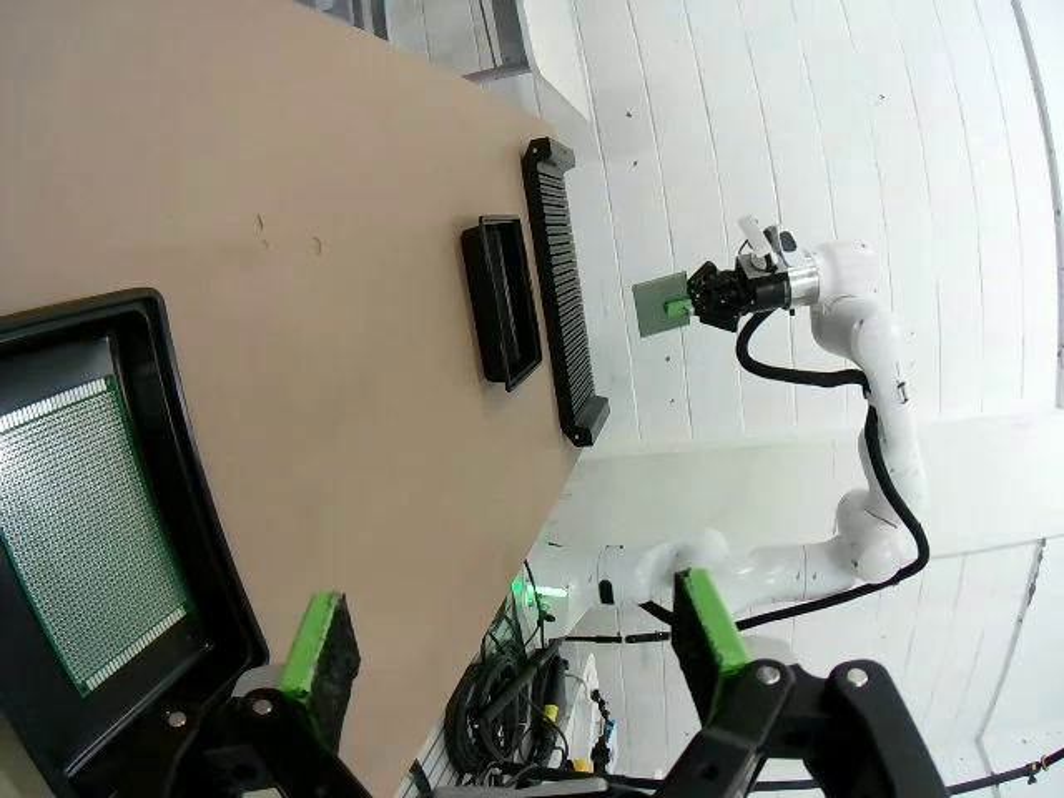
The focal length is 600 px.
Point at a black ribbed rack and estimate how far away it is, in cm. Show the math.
Position in the image: (549, 158)
Edges: (544, 138), (587, 444)
Apparent span = sqrt((587 - 544)**2 + (444 - 138)**2) = 309 px
True span ~ 47.7 cm
Distance from the camera = focal length * true span / apparent span = 600 * 47.7 / 309 = 92.6 cm
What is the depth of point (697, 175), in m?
1.884
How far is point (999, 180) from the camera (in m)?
1.568
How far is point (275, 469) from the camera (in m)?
0.327
